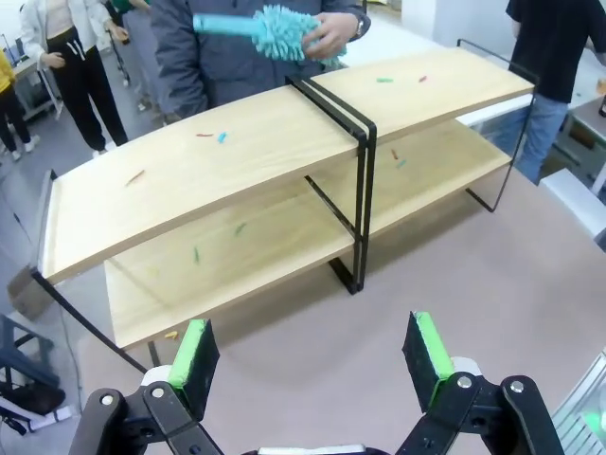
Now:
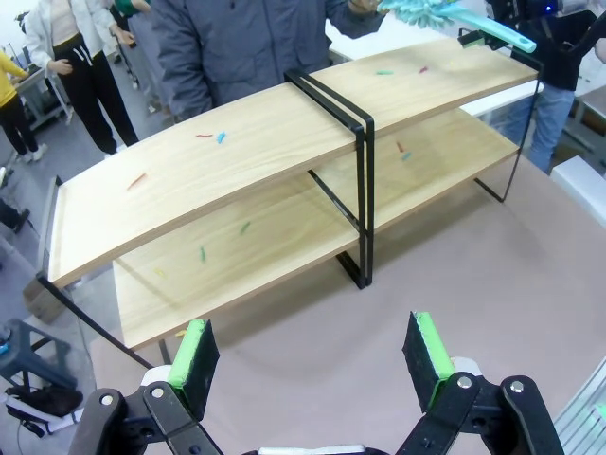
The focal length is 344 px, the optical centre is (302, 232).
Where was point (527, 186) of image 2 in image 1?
[518, 196]
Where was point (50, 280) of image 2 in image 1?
[45, 276]
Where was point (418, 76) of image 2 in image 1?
[418, 85]
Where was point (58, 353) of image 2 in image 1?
[41, 350]
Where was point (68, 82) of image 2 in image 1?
[60, 76]
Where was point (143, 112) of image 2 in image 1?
[133, 110]
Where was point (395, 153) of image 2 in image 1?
[390, 160]
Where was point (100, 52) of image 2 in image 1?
[94, 47]
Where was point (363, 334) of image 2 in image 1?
[354, 338]
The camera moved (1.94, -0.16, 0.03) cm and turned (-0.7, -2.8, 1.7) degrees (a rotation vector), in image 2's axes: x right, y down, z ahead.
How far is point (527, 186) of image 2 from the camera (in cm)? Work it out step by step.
Same point in image 1: (518, 196)
Lens distortion: too large to triangulate
Depth by eye ≈ 74.8 cm
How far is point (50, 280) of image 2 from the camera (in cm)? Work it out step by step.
Same point in image 1: (45, 276)
Lens distortion: too large to triangulate
Depth by eye ≈ 32.3 cm
